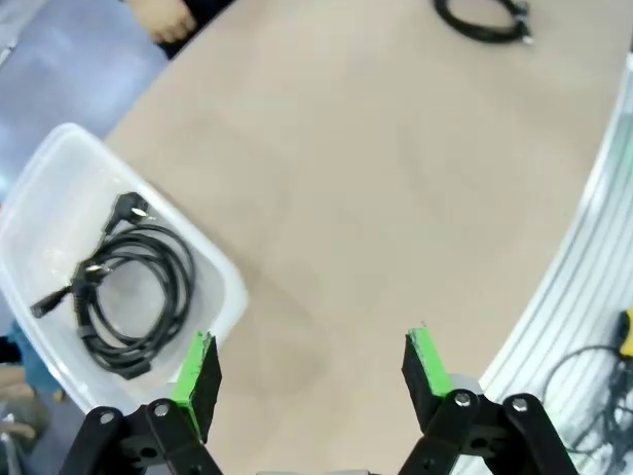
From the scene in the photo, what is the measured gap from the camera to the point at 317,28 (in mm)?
485

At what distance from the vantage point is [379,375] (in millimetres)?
382

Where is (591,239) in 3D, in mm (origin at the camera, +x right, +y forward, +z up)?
(477, 524, 1)

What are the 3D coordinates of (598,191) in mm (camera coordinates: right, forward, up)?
(513, 537, 87)

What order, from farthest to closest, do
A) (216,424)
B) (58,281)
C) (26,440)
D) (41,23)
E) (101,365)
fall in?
(41,23) → (26,440) → (58,281) → (216,424) → (101,365)

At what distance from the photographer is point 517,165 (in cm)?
41.4

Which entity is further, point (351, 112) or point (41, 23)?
point (41, 23)

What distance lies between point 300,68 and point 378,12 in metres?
0.156

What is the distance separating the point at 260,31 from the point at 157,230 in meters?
0.328

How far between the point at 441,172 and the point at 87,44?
2238mm

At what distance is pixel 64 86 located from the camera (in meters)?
1.663

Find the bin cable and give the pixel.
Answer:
[128, 293]

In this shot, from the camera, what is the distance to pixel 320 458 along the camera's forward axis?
0.367m

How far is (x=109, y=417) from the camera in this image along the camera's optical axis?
0.086 m

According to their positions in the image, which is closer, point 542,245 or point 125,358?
point 125,358

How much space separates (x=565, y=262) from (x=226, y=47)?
635mm

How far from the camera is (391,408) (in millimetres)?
373

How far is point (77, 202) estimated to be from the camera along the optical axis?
0.444m
